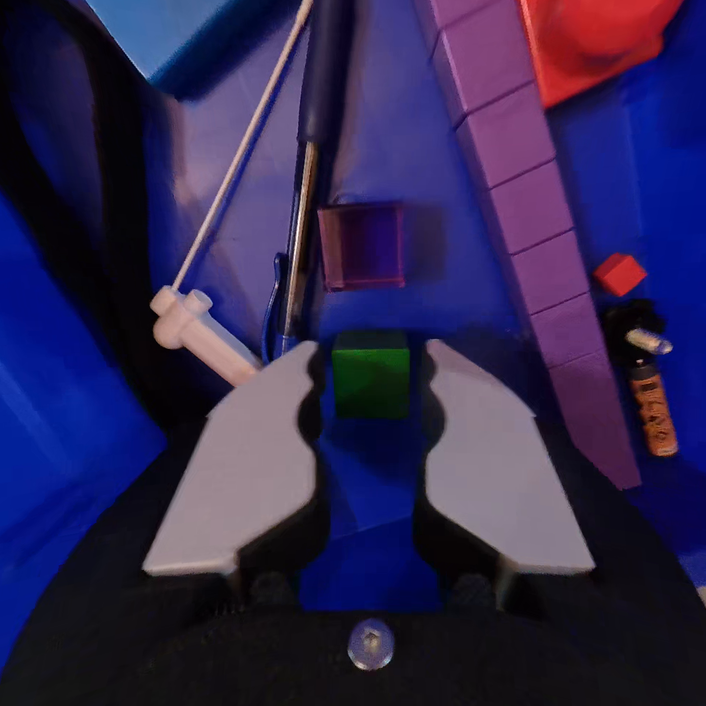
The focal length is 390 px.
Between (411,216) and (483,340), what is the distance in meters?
0.052

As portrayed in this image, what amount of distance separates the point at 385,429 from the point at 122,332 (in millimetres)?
102

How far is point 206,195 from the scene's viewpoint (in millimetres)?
139

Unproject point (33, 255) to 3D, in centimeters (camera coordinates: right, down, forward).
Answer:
(-9.6, -2.9, 12.9)

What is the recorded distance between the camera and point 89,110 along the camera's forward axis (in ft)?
0.438

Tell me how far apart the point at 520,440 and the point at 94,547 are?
8.2cm

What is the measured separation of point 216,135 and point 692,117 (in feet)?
0.443

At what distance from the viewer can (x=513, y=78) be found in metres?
0.104

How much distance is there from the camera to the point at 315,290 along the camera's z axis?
14.6 cm

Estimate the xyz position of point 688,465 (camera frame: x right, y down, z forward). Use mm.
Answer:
(128, 43, 139)

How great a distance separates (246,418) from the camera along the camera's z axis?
0.094 m

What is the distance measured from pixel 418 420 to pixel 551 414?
2.06 inches

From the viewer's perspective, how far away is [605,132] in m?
0.122

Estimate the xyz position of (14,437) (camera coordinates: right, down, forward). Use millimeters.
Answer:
(-87, 23, 108)

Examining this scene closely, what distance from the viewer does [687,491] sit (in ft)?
0.431

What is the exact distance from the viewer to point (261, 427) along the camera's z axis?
0.091 m

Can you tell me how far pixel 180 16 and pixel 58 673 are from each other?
0.465 feet

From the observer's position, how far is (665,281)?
12.5 cm
